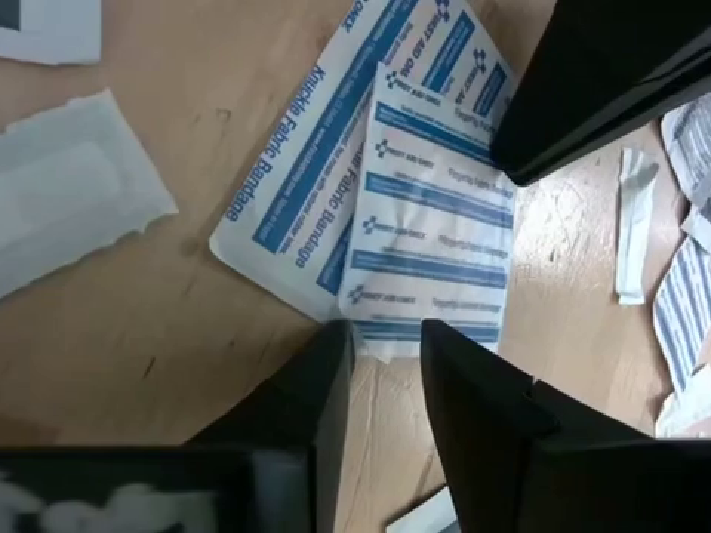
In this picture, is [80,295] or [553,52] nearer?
[80,295]

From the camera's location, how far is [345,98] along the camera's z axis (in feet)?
0.353

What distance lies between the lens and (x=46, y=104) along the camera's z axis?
0.075m

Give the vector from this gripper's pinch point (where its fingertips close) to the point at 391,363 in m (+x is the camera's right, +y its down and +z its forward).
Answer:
(0.000, 0.006, 0.013)

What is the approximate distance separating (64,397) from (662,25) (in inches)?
5.48

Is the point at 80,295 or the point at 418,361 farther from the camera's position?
the point at 418,361

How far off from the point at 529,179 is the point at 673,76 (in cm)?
4.0

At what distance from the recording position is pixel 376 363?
0.392 feet

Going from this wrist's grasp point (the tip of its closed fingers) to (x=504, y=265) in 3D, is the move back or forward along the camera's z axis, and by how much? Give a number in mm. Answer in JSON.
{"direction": "forward", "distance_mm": 36}

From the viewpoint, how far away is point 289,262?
103 millimetres

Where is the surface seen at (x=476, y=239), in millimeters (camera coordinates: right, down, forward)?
(34, -8, 137)

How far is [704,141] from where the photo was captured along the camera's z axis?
0.219 meters

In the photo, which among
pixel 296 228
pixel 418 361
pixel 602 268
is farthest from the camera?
pixel 602 268

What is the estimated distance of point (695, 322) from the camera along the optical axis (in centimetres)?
23.5

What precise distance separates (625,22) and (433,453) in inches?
4.61

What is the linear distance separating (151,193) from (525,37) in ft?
0.385

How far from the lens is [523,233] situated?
15.0 cm

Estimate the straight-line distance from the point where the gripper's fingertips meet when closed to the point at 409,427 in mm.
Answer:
31

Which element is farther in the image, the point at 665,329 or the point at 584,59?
the point at 665,329

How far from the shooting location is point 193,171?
8.9 cm

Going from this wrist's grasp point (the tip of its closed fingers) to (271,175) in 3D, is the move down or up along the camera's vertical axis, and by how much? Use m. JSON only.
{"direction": "up", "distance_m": 0.037}

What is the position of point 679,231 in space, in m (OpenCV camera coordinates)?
(0.144, -0.016, 0.216)

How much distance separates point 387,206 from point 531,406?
0.062 meters

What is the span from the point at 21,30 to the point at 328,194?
6.0 cm

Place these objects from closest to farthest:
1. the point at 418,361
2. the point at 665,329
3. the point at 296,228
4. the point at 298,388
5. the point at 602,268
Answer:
the point at 298,388, the point at 296,228, the point at 418,361, the point at 602,268, the point at 665,329

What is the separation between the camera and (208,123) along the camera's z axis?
0.296ft

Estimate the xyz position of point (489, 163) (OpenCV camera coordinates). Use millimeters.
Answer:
(38, -29, 138)
